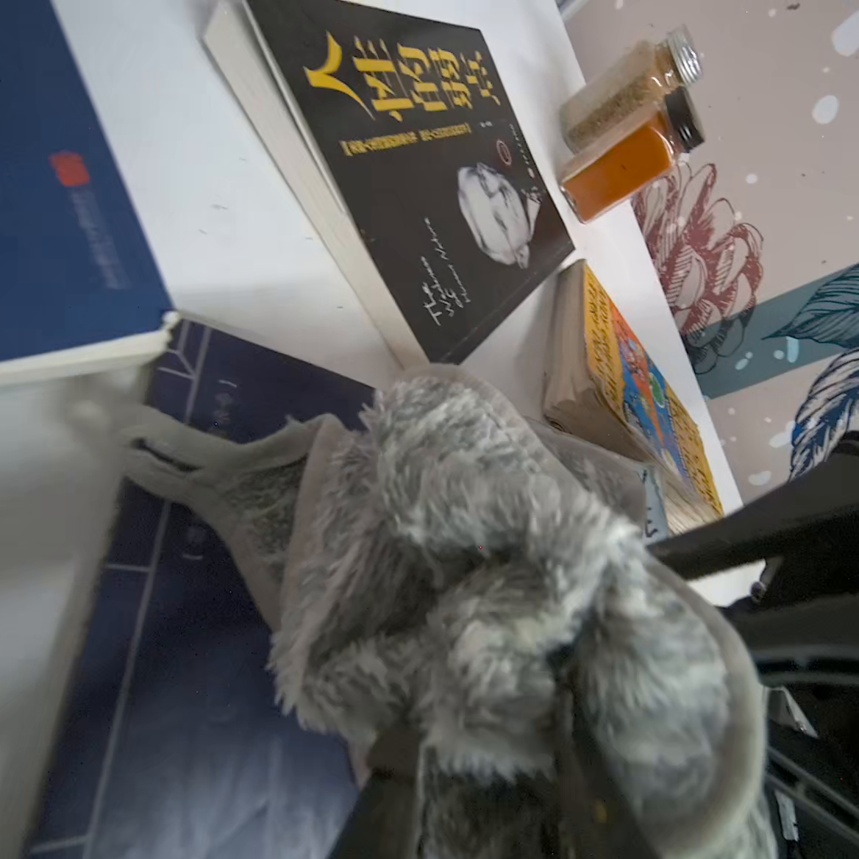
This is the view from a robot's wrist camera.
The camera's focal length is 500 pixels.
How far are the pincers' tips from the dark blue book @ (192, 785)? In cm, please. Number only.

7.4

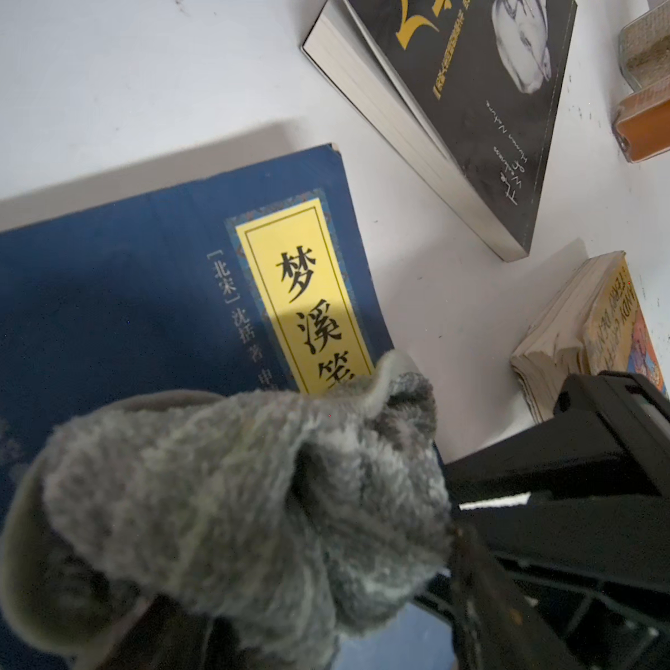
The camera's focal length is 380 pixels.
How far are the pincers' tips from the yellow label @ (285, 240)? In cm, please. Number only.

8.1

